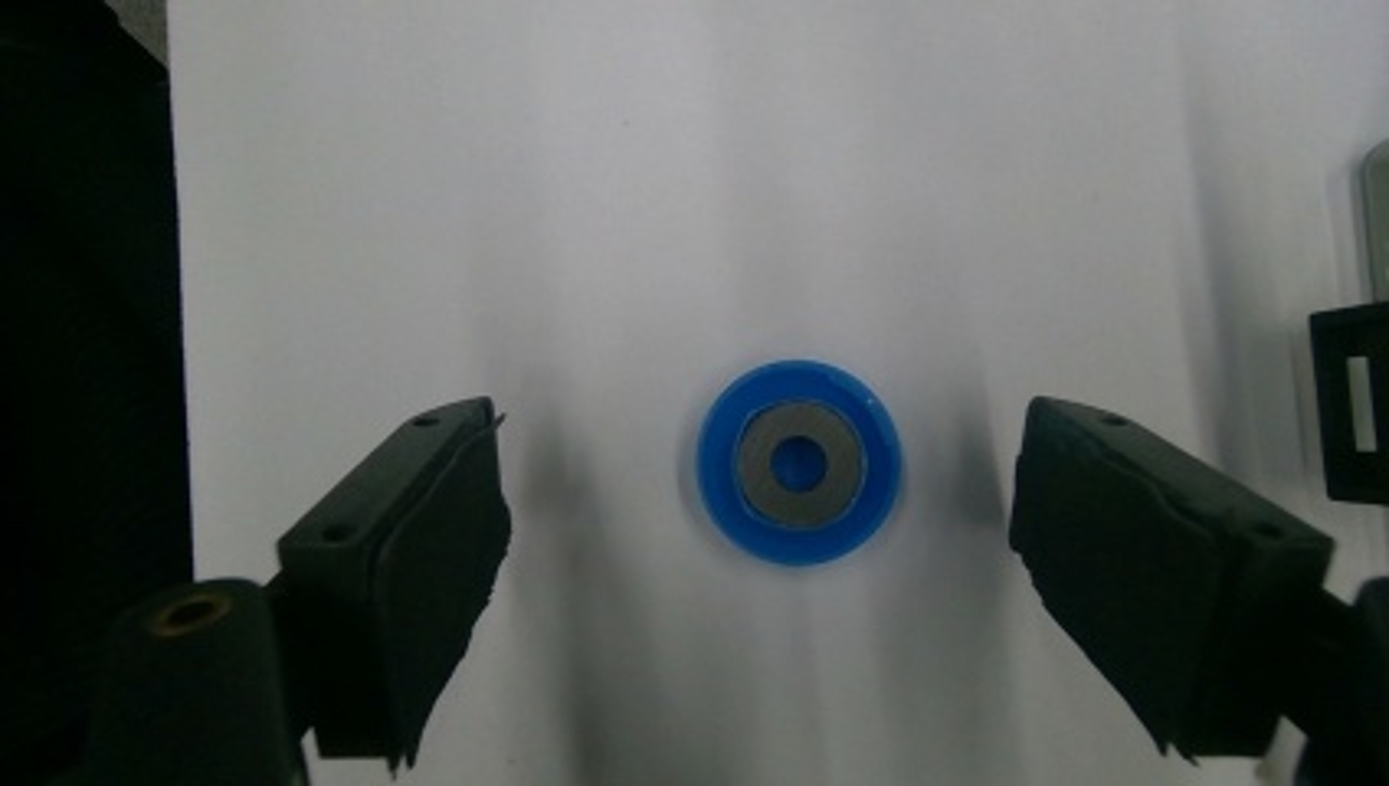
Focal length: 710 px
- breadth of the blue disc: 3 centimeters.
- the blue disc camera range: 10 centimeters.
